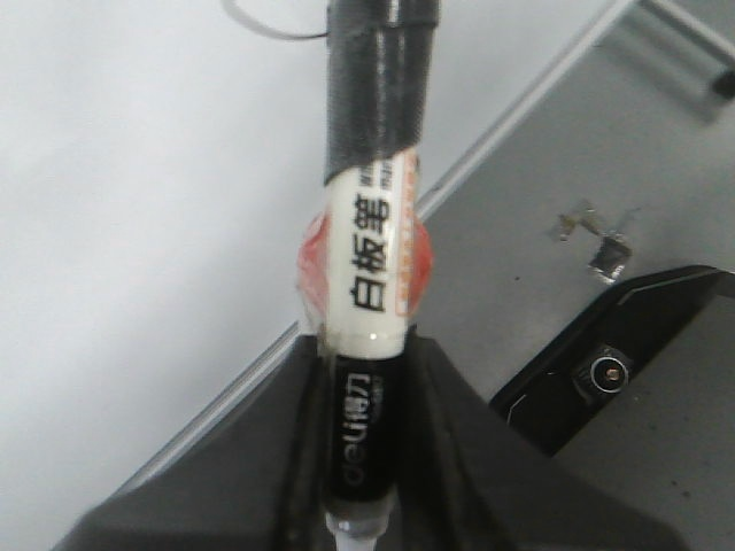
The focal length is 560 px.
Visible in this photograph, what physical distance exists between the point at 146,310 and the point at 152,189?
0.236 feet

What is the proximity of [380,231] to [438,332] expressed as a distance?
0.961 meters

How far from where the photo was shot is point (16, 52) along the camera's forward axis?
224 millimetres

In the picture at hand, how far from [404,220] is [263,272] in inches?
9.74

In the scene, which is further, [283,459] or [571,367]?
[571,367]

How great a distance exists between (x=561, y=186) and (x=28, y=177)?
0.962m

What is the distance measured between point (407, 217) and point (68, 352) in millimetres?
260

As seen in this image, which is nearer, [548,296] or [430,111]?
[430,111]

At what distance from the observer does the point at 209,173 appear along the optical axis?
11.46 inches

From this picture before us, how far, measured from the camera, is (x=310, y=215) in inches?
13.39

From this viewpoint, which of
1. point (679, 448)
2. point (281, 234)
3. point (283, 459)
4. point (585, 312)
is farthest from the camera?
point (585, 312)

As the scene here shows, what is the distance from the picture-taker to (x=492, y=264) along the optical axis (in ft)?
3.456

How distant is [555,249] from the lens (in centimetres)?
104.1

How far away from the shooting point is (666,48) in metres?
1.081

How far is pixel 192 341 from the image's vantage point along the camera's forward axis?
1.111 feet

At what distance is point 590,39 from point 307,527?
408 mm

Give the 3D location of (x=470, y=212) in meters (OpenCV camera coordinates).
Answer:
(0.194, -0.071, 1.074)

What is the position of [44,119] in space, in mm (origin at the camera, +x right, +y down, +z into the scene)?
(-137, -55, 240)

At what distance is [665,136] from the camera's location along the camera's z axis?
1058mm

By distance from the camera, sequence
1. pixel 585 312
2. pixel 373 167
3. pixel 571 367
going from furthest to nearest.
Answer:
pixel 585 312, pixel 571 367, pixel 373 167

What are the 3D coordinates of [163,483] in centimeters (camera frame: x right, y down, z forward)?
(-2.4, 2.7, 6.7)

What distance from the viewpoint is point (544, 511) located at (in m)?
0.063

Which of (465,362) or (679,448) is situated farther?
(465,362)
